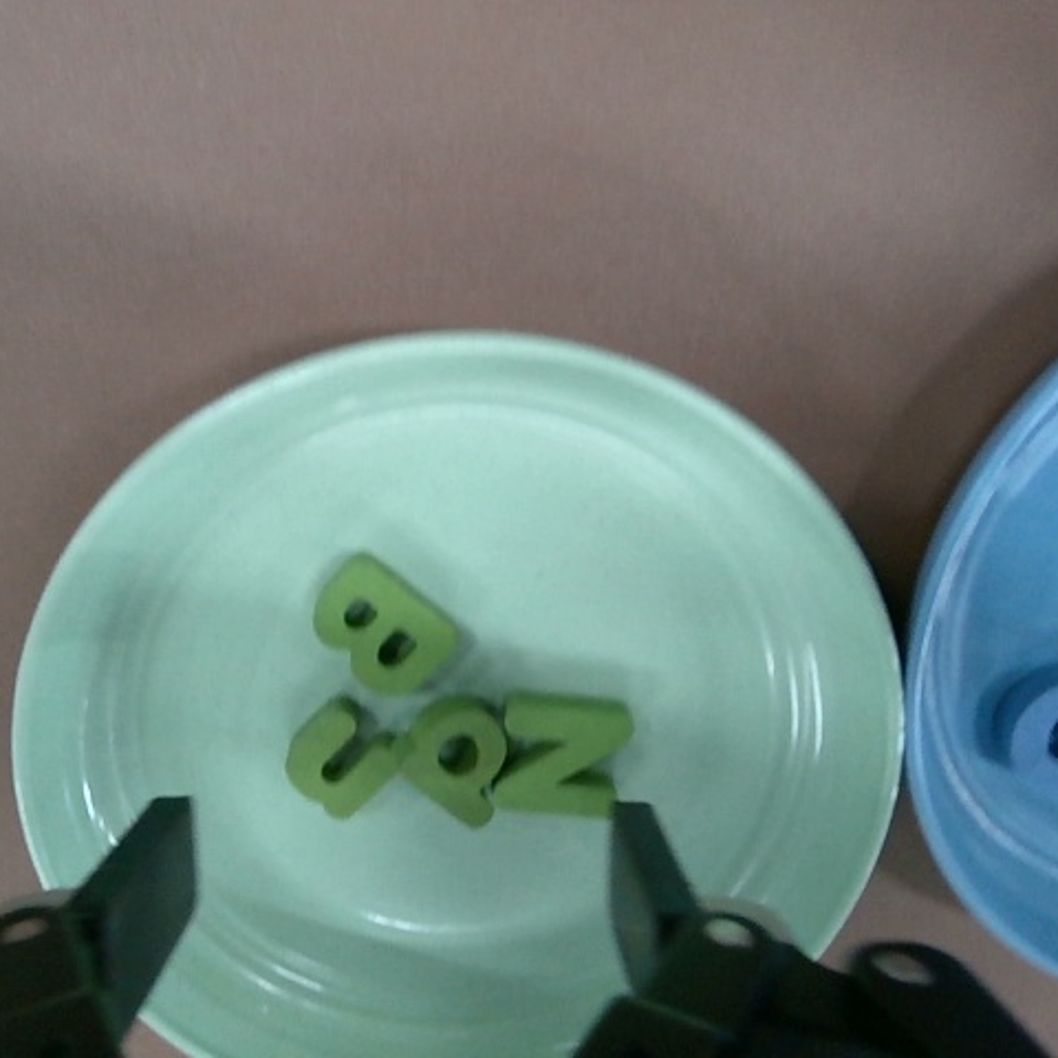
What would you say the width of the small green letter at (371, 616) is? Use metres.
0.031 metres
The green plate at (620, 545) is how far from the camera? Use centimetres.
19.9 centimetres
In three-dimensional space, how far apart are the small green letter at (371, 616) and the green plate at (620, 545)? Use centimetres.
6.0 centimetres
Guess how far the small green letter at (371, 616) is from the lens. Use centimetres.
19.6 centimetres
